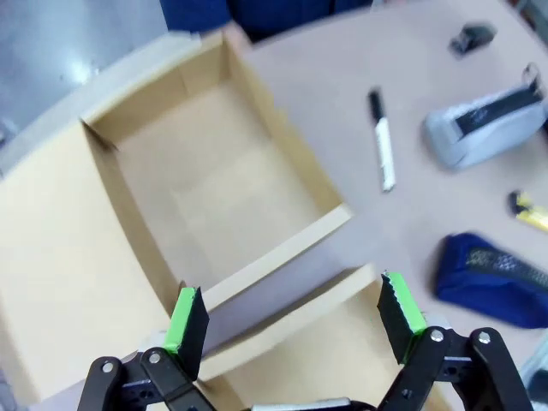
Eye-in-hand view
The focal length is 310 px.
Operator: quick q: pixel column 356, row 348 farther from cam than pixel column 408, row 89? Yes or no?
Robot: no
Operator: Pick the farther one: pixel column 499, row 57 or pixel column 92, row 284. Answer in a sentence.
Robot: Between pixel column 499, row 57 and pixel column 92, row 284, the more distant from the lens is pixel column 499, row 57.
Operator: Report the depth value at pixel column 43, row 265. Report lengths in inches. Answer in a sentence.
Robot: Pixel column 43, row 265 appears at a camera distance of 9.4 inches.
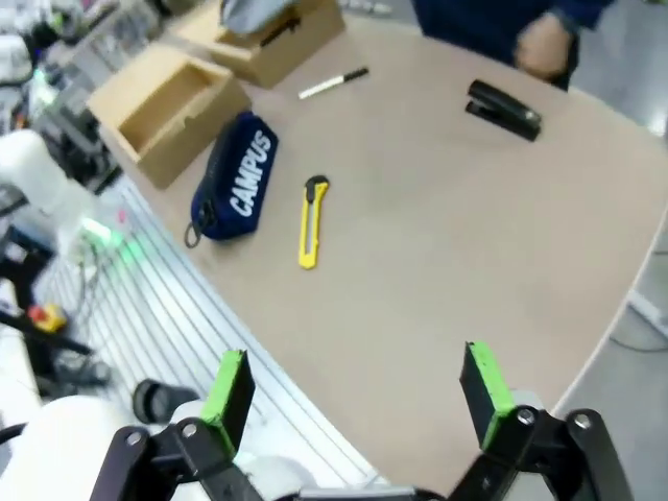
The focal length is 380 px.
Operator: quick q: pixel column 391, row 205 farther from cam than pixel column 58, row 350? Yes or no?
Robot: no
Operator: Pick the farther one: pixel column 495, row 270 or pixel column 57, row 451. Answer in a sentence.
Robot: Between pixel column 495, row 270 and pixel column 57, row 451, the more distant from the lens is pixel column 495, row 270.
Operator: Report the depth value at pixel column 415, row 118. Report lengths in inches. Answer in a sentence.
Robot: Pixel column 415, row 118 appears at a camera distance of 22.0 inches.
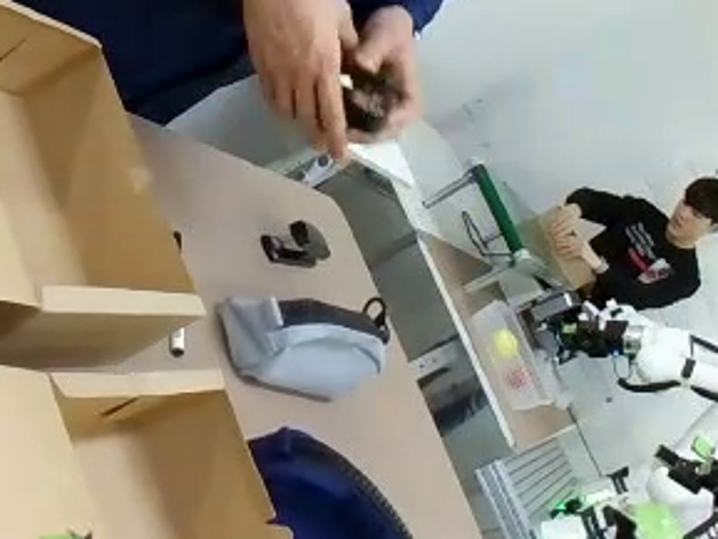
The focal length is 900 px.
Operator: quick q: pixel column 465, row 244 farther from cam than pixel column 632, row 125? Yes or no?
Robot: no
Operator: Pick the farther one: pixel column 127, row 199 or pixel column 612, row 117. Answer in a sentence.
Robot: Between pixel column 127, row 199 and pixel column 612, row 117, the more distant from the lens is pixel column 612, row 117.
Operator: Report the depth value at pixel column 21, row 425. Report lengths in inches. Answer in a sentence.
Robot: Pixel column 21, row 425 appears at a camera distance of 15.3 inches.
